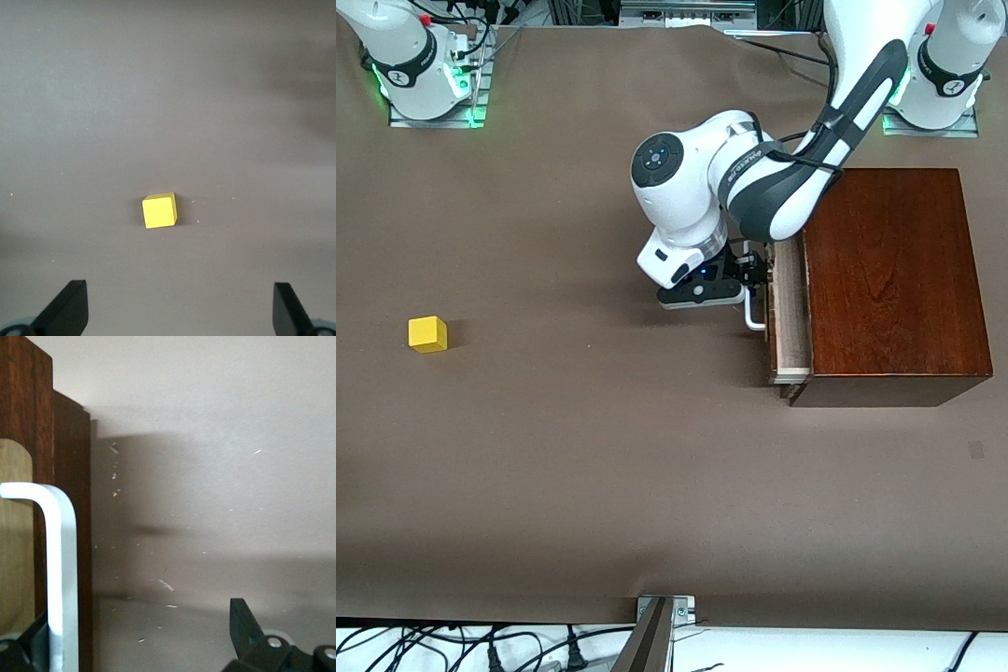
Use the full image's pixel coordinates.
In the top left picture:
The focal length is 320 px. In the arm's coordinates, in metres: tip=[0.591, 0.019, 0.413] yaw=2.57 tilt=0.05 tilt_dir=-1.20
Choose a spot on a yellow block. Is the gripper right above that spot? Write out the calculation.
Yellow block: pixel (159, 210)
Spot straight below the gripper: (204, 187)
Offset right in the image ≈ -0.075 m
Offset up in the image ≈ -0.031 m
Image right, in the arm's axes = (cos(yaw), sin(yaw)) = (cos(2.57), sin(2.57)) = (-0.841, 0.541)
Image up, in the arm's axes = (-sin(yaw), cos(yaw)) = (-0.541, -0.841)
Move = offset right × image right + offset up × image up = -0.075 × (-0.841, 0.541) + (-0.031) × (-0.541, -0.841) = (0.080, -0.015) m
Goal = tip + move = (0.591, 0.019) + (0.080, -0.015) = (0.671, 0.004) m
Distance to move = √(0.080² + (-0.015)²) = 0.081 m
Lined up (within 0.02 m)? 0.081 ≥ 0.02, so no
